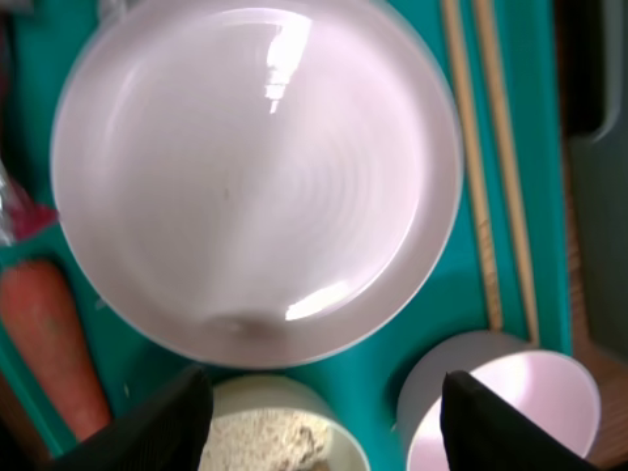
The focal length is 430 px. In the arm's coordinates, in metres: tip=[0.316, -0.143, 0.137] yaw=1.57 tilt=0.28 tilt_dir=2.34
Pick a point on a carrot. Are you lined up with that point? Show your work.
Carrot: pixel (37, 312)
Where the gripper would land: (274, 235)
Offset right in the image ≈ -0.108 m
Offset up in the image ≈ -0.024 m
Image right, in the arm's axes = (cos(yaw), sin(yaw)) = (cos(1.57), sin(1.57)) = (0.001, 1.000)
Image up, in the arm's axes = (-sin(yaw), cos(yaw)) = (-1.000, 0.001)
Move = offset right × image right + offset up × image up = -0.108 × (0.001, 1.000) + (-0.024) × (-1.000, 0.001) = (0.024, -0.108) m
Goal = tip + move = (0.316, -0.143) + (0.024, -0.108) = (0.340, -0.251) m
Length of the move = √(0.024² + (-0.108)²) = 0.111 m
Lined up (within 0.02 m)? 0.111 ≥ 0.02, so no
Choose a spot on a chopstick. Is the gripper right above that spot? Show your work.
Chopstick: pixel (459, 59)
Where the gripper would land: (274, 235)
Offset right in the image ≈ 0.095 m
Offset up in the image ≈ 0.090 m
Image right, in the arm's axes = (cos(yaw), sin(yaw)) = (cos(1.57), sin(1.57)) = (0.001, 1.000)
Image up, in the arm's axes = (-sin(yaw), cos(yaw)) = (-1.000, 0.001)
Move = offset right × image right + offset up × image up = 0.095 × (0.001, 1.000) + 0.090 × (-1.000, 0.001) = (-0.090, 0.095) m
Goal = tip + move = (0.316, -0.143) + (-0.090, 0.095) = (0.226, -0.048) m
Length of the move = √((-0.090)² + 0.095²) = 0.131 m
Lined up (within 0.02 m)? 0.131 ≥ 0.02, so no
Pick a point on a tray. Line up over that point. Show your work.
Tray: pixel (357, 378)
Where the gripper would land: (274, 235)
Offset right in the image ≈ 0.049 m
Offset up in the image ≈ -0.095 m
Image right, in the arm's axes = (cos(yaw), sin(yaw)) = (cos(1.57), sin(1.57)) = (0.001, 1.000)
Image up, in the arm's axes = (-sin(yaw), cos(yaw)) = (-1.000, 0.001)
Move = offset right × image right + offset up × image up = 0.049 × (0.001, 1.000) + (-0.095) × (-1.000, 0.001) = (0.095, 0.049) m
Goal = tip + move = (0.316, -0.143) + (0.095, 0.049) = (0.411, -0.094) m
Length of the move = √(0.095² + 0.049²) = 0.107 m
Lined up to begin with (within 0.02 m)? 0.107 ≥ 0.02, so no
